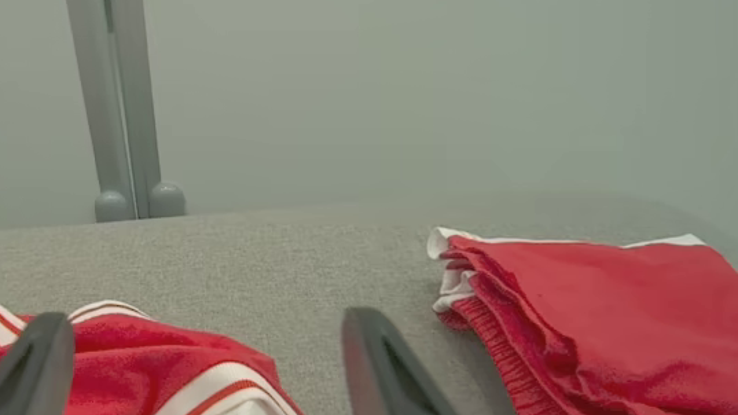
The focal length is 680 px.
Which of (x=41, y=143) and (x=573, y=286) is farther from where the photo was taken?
(x=41, y=143)

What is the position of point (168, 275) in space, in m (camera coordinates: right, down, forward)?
(-0.112, 0.038, 0.372)

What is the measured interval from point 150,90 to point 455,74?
12.28 inches

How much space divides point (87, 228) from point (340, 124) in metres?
0.37

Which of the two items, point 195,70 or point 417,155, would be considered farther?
point 417,155

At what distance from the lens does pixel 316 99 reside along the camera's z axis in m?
0.72

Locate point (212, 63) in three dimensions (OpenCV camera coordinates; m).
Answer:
(-0.154, -0.144, 0.673)

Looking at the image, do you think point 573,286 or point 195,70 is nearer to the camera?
point 573,286

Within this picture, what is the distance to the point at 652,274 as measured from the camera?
1.204ft

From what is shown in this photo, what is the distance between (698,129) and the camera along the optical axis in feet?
2.89

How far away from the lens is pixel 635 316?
12.74 inches

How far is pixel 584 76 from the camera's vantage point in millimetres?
801

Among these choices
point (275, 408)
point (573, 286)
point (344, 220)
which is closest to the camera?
point (275, 408)

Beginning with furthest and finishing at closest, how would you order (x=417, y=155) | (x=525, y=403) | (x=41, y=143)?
1. (x=417, y=155)
2. (x=41, y=143)
3. (x=525, y=403)

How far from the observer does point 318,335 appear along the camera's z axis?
1.107 feet

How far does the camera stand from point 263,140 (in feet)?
2.37

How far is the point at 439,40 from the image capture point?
2.401ft

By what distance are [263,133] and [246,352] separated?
0.48 metres

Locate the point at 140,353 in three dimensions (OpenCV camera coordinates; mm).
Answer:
(-82, 53, 234)

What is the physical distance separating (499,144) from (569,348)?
566mm

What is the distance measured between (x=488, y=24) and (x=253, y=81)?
0.24 m

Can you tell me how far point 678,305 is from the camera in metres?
0.35

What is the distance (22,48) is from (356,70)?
33.4 cm
